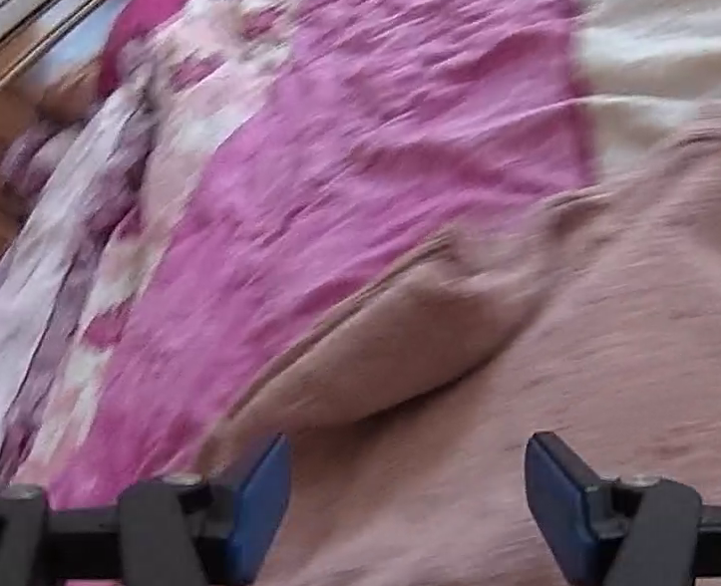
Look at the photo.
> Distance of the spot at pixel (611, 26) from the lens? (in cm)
45.2cm, roughly.
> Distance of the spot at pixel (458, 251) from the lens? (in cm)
27.5cm, roughly.
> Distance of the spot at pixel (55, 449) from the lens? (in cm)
55.9cm, roughly.
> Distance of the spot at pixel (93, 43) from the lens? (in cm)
160.6cm, roughly.
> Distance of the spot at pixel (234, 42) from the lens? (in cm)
105.0cm, roughly.
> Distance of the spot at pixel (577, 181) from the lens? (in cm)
37.6cm, roughly.
